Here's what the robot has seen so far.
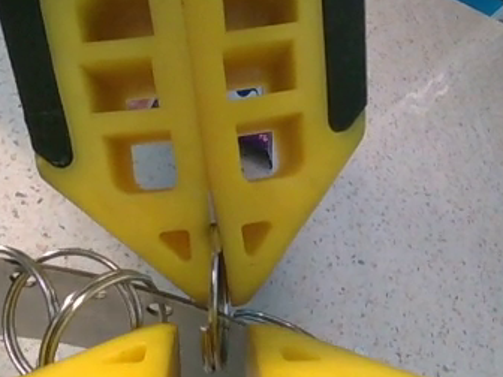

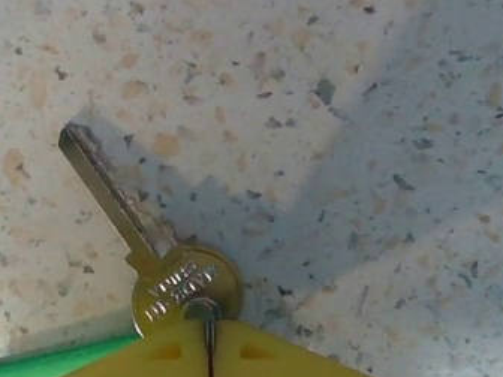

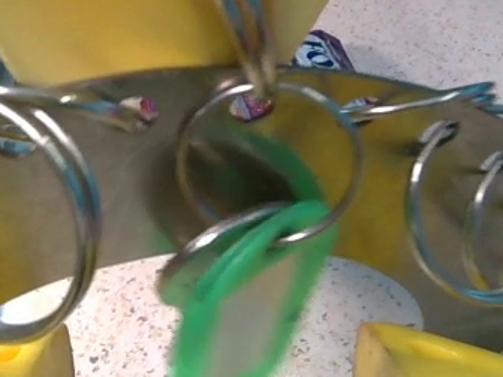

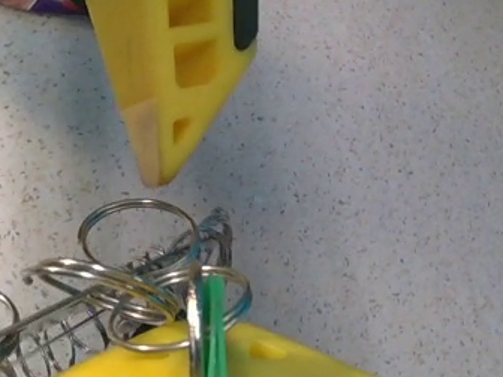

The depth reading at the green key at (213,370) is 0.07 meters.
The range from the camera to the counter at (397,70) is 0.53 meters.
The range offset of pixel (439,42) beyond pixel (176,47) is 0.46 meters.
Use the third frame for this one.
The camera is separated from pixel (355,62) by 0.46 meters.
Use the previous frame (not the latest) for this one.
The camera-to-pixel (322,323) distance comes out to 0.30 meters.
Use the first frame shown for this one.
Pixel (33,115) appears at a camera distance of 0.08 meters.
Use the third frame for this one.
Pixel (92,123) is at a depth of 0.07 meters.
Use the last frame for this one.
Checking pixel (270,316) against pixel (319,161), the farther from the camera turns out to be pixel (319,161).
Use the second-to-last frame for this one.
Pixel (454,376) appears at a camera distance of 0.08 meters.
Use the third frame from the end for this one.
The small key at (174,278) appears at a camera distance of 0.10 meters.
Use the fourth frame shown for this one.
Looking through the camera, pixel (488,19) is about 0.65 meters away.
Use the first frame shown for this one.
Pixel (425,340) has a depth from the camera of 0.41 meters.
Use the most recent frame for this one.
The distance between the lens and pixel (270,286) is 0.38 meters.
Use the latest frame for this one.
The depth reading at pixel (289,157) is 0.43 meters.
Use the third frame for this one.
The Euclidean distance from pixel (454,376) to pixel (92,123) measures 0.05 meters.
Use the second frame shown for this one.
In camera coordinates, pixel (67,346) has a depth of 0.10 meters.
